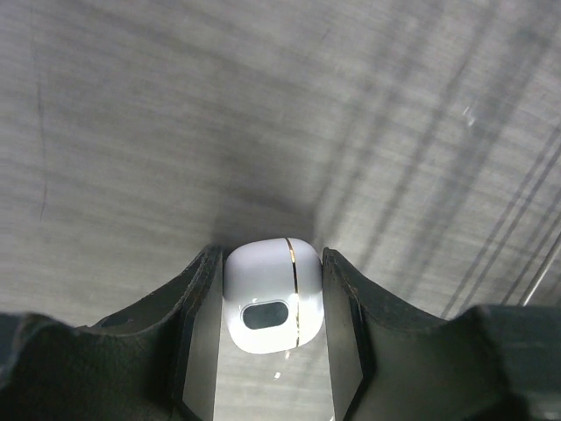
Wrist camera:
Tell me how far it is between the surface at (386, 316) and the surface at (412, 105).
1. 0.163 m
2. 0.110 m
2
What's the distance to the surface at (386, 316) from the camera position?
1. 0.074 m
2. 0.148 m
1
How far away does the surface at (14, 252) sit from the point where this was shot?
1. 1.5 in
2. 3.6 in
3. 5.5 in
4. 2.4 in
3
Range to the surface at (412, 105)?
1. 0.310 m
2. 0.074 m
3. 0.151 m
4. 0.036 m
3
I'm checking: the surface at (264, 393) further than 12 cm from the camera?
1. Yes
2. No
1
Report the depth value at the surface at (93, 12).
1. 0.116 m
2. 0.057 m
1
